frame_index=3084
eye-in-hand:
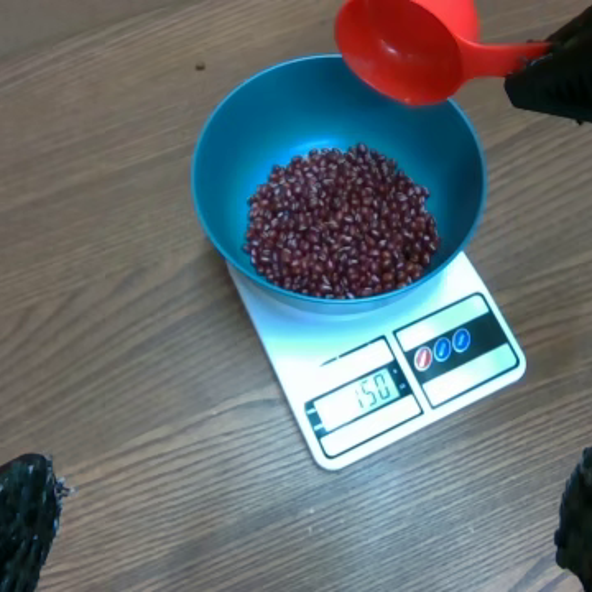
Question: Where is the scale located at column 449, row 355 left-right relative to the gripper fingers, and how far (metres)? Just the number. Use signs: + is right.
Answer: +0.086

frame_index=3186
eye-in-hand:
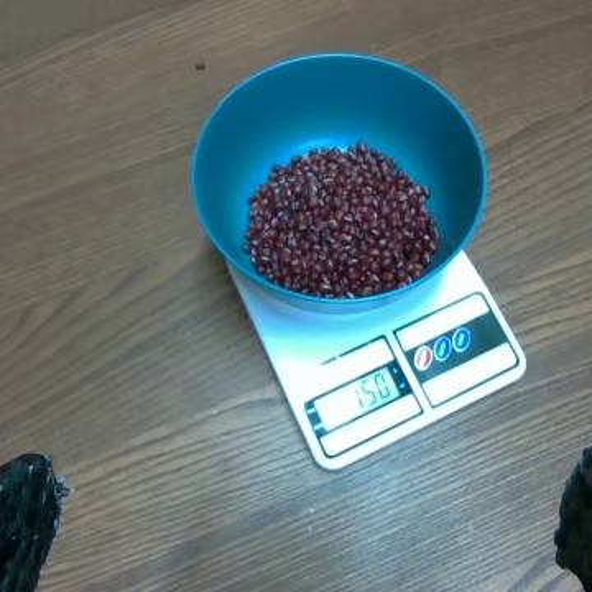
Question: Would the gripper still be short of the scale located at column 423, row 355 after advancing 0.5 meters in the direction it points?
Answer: no

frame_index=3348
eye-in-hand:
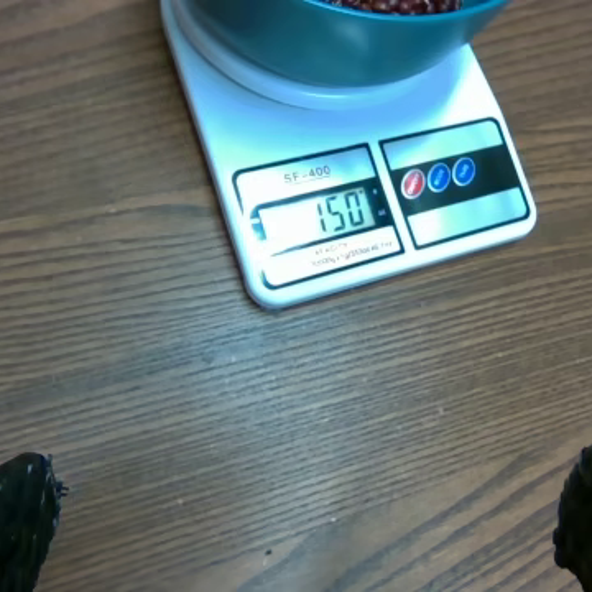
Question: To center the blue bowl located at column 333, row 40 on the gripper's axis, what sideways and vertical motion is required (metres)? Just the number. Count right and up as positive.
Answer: [+0.006, +0.071]

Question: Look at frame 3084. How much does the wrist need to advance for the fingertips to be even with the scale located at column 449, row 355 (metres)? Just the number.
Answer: 0.226

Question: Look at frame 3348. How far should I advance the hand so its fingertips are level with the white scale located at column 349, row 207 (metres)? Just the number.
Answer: 0.171

